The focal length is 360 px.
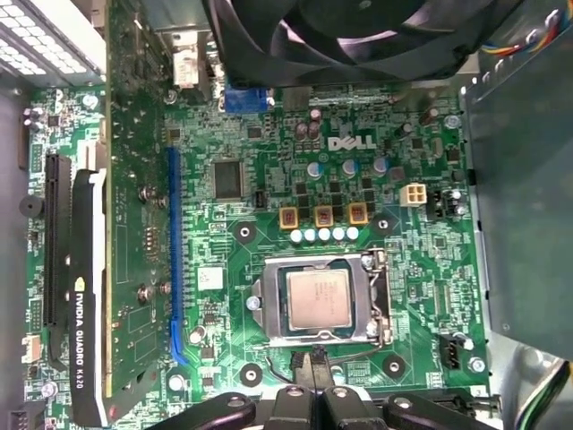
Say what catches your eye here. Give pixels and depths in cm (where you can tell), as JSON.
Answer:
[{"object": "cpu", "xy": [319, 301], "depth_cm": 18.3}, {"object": "graphics card", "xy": [90, 313], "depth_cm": 11.9}, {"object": "green motherboard", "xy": [358, 169], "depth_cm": 19.5}, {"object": "black fan", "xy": [340, 37]}]

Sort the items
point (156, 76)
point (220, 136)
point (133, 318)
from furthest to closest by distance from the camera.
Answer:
point (220, 136), point (156, 76), point (133, 318)

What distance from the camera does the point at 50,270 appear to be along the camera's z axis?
7.08 inches

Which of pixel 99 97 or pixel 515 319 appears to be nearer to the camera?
pixel 515 319

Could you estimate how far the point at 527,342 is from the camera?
167mm

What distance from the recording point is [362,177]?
0.195 m

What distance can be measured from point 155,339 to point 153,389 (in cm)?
4.8

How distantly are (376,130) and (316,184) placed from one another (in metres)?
0.046

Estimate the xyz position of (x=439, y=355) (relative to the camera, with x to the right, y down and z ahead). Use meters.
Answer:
(0.081, 0.072, 0.186)

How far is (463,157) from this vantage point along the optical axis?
7.77 inches

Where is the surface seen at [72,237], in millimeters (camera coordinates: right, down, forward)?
(-74, 6, 122)

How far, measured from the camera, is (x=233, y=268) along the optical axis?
19.1 cm

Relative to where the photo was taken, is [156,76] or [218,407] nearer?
[218,407]

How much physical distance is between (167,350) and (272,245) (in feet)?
0.239

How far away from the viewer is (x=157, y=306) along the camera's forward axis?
0.518ft

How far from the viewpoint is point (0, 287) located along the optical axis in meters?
0.180

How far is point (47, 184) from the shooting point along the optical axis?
7.27 inches

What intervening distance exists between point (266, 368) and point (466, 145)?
16.9 centimetres
